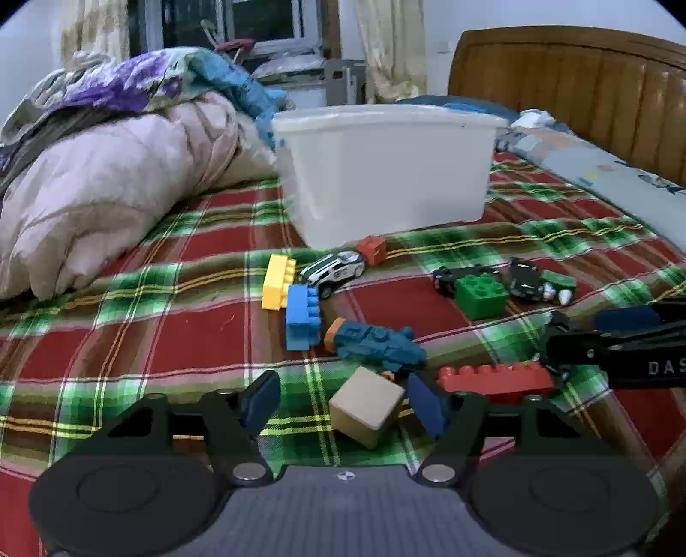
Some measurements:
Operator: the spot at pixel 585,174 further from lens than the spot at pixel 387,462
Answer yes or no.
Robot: Yes
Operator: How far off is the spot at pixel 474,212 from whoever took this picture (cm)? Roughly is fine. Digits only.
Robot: 38
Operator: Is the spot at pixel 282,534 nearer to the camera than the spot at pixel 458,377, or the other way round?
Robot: spot at pixel 282,534
